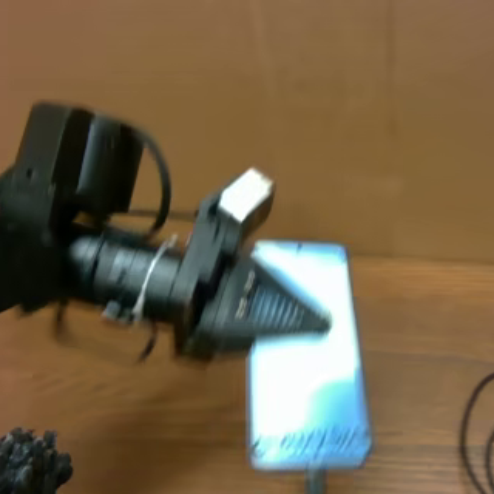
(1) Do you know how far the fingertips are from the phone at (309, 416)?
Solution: 21.2 centimetres
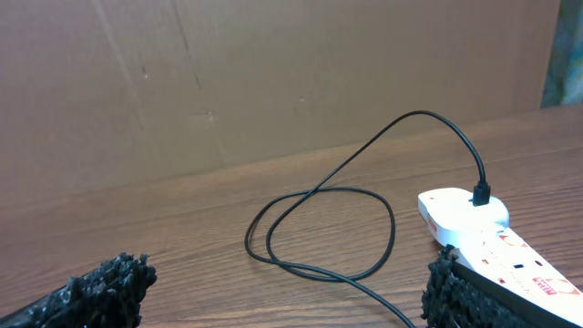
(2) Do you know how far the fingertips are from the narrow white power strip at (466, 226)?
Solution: 25.2 centimetres
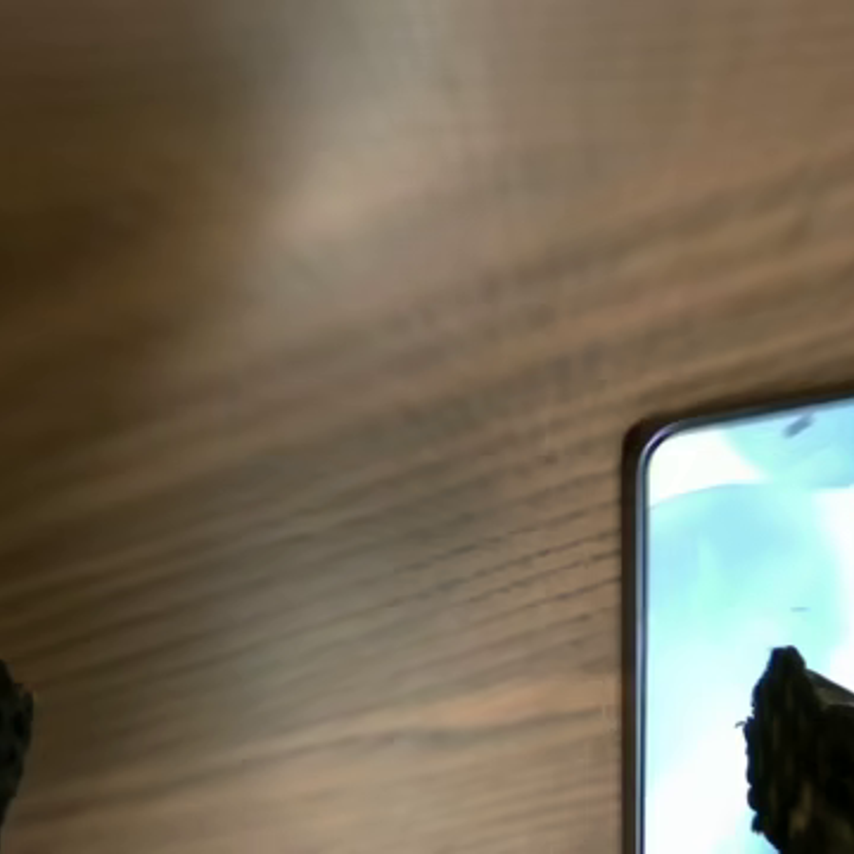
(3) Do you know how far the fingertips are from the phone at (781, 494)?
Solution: 12.7 centimetres
